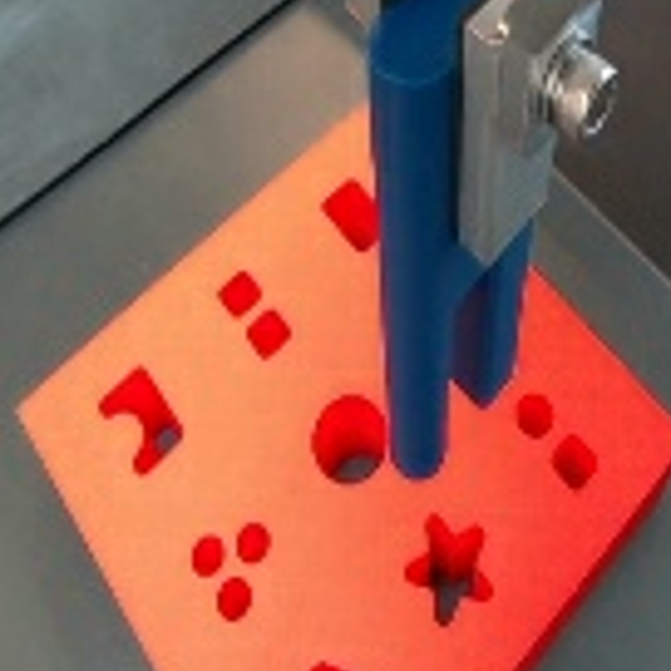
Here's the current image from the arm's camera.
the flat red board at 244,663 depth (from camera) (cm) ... 32.6
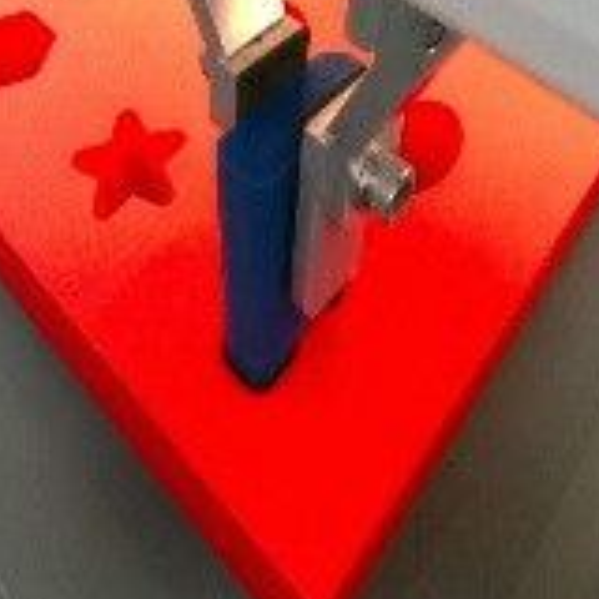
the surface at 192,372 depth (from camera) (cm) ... 15.8
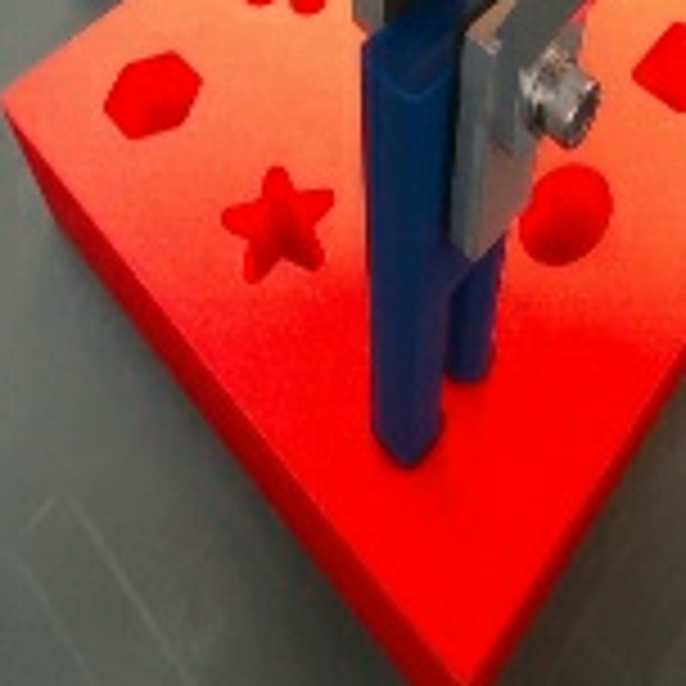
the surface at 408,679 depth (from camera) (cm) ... 21.6
